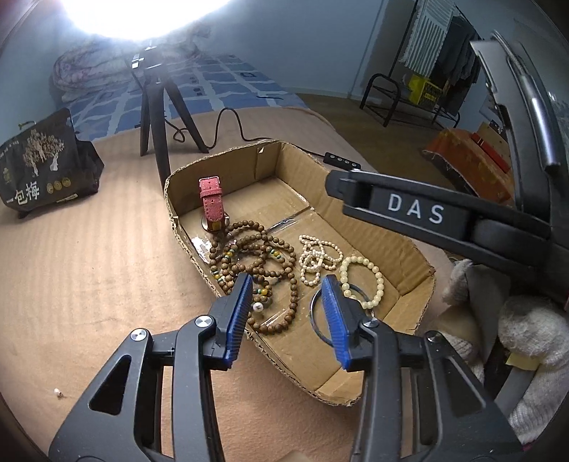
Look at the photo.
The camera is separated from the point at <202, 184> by 20.2 cm.
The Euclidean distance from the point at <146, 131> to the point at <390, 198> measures 36.1 cm.
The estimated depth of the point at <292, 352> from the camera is 17.8 cm.
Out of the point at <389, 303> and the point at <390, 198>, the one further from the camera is the point at <389, 303>.
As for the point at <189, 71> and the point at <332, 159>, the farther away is the point at <189, 71>.
